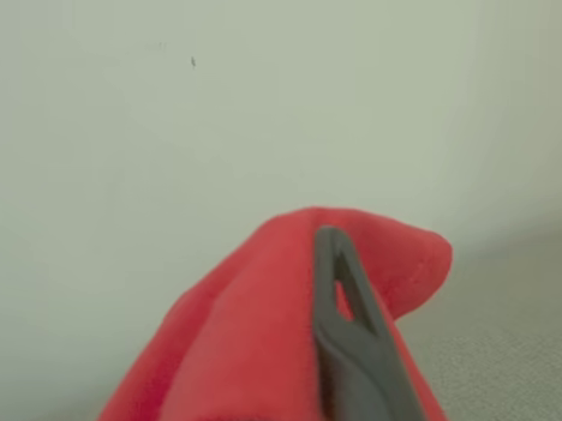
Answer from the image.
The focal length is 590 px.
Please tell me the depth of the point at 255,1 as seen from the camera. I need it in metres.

Approx. 0.422 m.

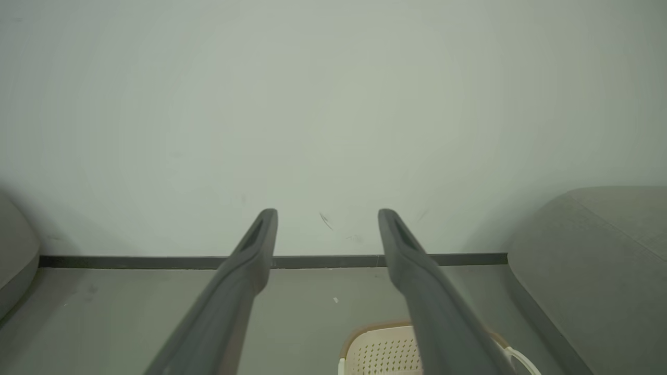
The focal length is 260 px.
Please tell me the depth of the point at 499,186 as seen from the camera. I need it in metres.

Approx. 0.608 m.

